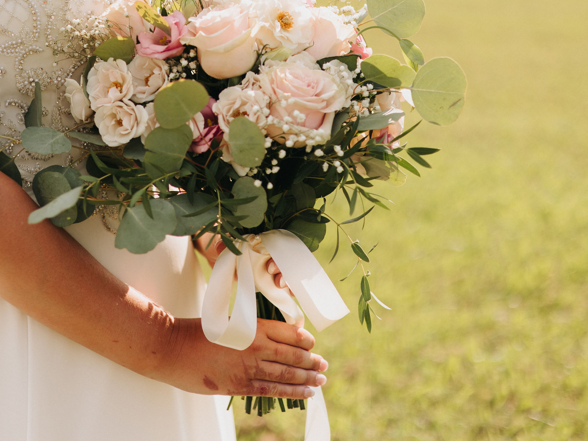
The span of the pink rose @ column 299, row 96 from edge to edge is 69 millimetres.
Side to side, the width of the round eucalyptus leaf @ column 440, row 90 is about 43 millimetres.
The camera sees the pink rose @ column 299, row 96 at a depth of 596 millimetres.
